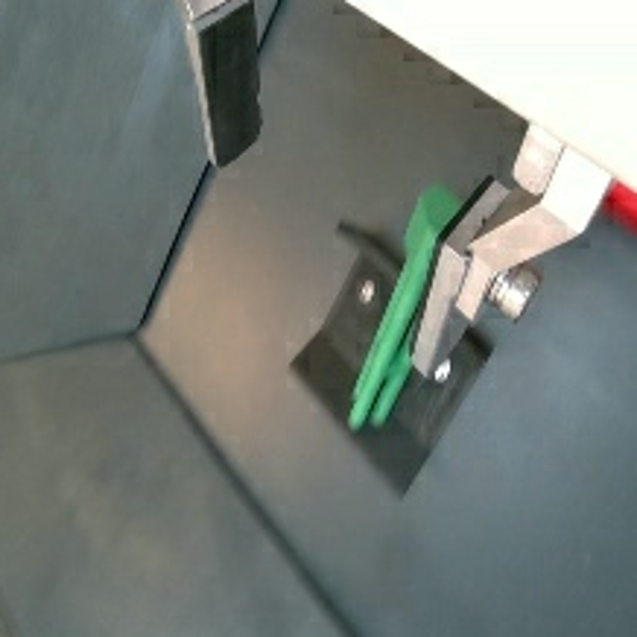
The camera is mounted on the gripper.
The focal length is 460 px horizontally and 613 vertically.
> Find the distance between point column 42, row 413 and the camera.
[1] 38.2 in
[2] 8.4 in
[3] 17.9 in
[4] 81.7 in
3
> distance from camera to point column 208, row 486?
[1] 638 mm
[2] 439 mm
2
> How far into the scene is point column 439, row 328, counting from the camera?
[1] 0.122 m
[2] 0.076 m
1
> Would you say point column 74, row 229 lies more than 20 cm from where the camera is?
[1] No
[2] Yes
2
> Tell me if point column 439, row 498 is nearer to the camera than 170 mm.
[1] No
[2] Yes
1
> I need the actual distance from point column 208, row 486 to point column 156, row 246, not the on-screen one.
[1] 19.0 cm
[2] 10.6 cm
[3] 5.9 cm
1
